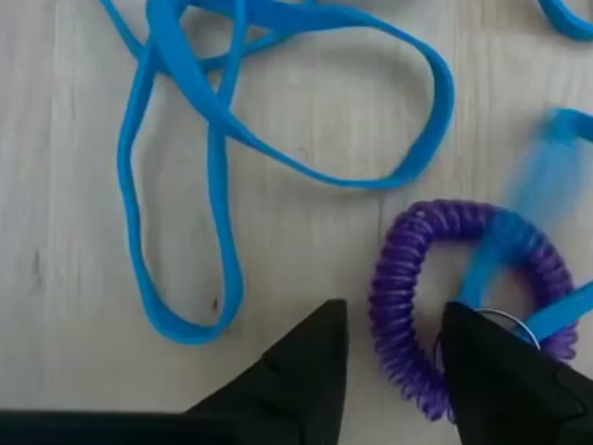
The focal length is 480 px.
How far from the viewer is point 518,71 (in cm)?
10.4

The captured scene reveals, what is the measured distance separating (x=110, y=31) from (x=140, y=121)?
0.020 metres

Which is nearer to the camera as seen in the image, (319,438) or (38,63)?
(319,438)

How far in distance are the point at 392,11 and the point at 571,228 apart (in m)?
0.064

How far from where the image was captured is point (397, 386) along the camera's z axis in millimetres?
100

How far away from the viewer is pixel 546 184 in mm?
104

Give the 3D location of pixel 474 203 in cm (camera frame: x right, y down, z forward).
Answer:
(3.9, -0.4, 10.0)

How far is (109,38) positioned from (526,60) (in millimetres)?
90

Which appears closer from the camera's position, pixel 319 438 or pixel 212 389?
pixel 319 438

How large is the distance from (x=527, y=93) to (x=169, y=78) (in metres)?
0.078

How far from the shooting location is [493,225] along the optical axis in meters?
0.099

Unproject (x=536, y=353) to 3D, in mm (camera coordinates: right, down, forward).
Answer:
(40, 22, 74)

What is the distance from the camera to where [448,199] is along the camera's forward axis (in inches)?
4.11

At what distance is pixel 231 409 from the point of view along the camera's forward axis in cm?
6.0

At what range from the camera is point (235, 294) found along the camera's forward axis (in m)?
0.097

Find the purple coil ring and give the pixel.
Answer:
[417, 309]

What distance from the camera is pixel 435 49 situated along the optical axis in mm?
103
